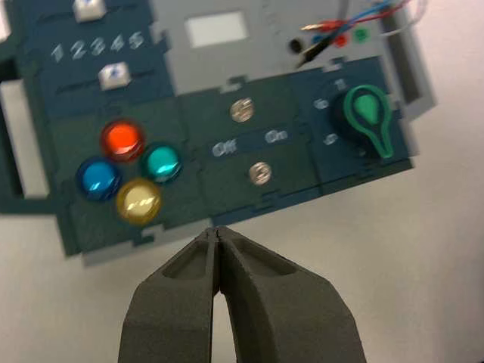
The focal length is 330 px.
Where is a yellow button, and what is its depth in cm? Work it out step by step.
Location: (138, 194)
Opposite edges: (138, 178), (138, 224)
Size in the image = 224 - 178 = 46 px
True size ≈ 3.3 cm
Depth = focal length · true size / size in the image = 330 · 3.3 / 46 = 23.7 cm
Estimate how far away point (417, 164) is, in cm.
40.4
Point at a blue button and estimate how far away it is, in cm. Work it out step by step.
Location: (98, 174)
Opposite edges: (87, 161), (110, 196)
Size in the image = √((110 - 87)² + (196 - 161)²) = 42 px
True size ≈ 3.0 cm
Depth = focal length · true size / size in the image = 330 · 3.0 / 42 = 23.6 cm
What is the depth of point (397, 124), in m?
0.299
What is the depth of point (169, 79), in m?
0.259
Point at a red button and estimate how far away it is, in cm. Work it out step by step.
Location: (121, 140)
Opposite edges: (101, 140), (143, 140)
Size in the image = 143 - 101 = 42 px
True size ≈ 3.0 cm
Depth = focal length · true size / size in the image = 330 · 3.0 / 42 = 23.6 cm
